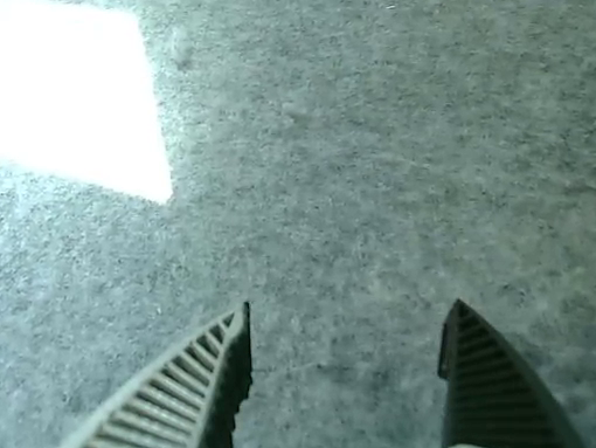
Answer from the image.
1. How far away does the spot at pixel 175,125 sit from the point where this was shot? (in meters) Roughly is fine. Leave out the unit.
0.28
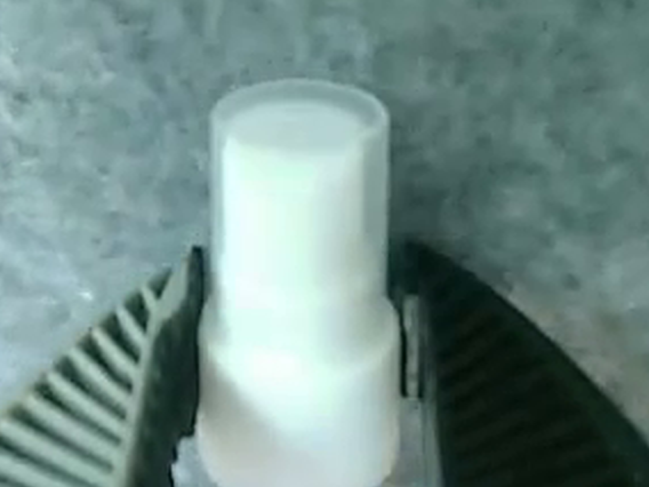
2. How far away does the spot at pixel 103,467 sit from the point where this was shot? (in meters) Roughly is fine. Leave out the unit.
0.10
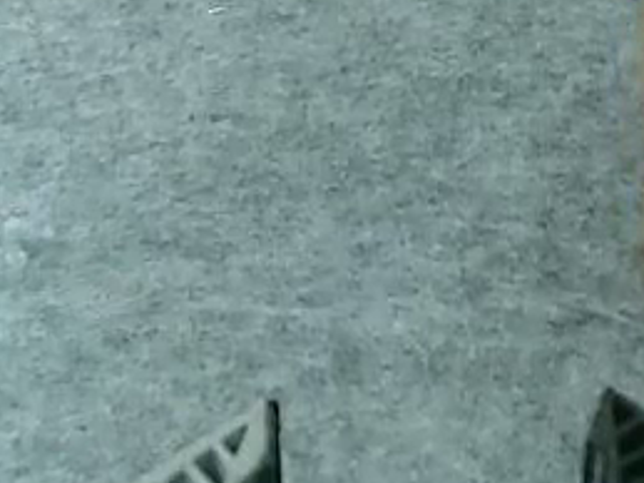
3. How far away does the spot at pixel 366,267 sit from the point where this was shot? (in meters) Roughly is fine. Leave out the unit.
0.27
